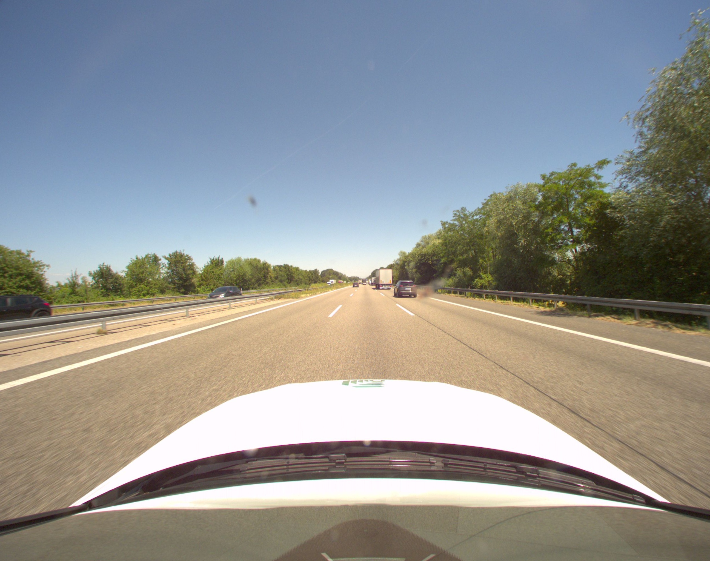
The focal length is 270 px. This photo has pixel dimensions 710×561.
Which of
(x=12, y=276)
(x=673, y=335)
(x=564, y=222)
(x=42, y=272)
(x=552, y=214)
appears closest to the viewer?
(x=673, y=335)

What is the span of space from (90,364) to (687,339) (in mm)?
13233

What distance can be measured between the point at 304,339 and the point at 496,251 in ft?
77.3

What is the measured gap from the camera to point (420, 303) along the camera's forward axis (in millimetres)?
17824

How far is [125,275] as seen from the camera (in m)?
39.2

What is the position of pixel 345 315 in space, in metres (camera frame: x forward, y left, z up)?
(12.21, 0.68, -1.64)

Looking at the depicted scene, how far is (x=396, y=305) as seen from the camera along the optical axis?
54.4 ft

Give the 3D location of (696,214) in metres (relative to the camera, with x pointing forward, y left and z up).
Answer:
(11.11, -14.05, 2.65)

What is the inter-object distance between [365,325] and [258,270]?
72463 mm

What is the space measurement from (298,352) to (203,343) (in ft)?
9.53

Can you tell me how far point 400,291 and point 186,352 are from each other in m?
19.6

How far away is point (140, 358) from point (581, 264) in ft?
68.0

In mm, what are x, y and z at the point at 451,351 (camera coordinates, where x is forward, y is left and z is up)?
(5575, -1922, -1499)

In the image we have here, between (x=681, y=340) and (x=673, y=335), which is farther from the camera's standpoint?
(x=673, y=335)

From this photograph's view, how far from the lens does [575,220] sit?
17.5 metres

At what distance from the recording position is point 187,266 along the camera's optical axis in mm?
43655

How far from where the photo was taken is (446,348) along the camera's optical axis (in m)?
5.94

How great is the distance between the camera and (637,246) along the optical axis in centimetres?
1220

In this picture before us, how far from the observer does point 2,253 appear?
22266 mm

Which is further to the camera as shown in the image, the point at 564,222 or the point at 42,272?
the point at 42,272

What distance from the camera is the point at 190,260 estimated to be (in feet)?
147

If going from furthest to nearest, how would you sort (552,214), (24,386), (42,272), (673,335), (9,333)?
(42,272), (552,214), (673,335), (9,333), (24,386)

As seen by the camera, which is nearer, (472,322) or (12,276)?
(472,322)
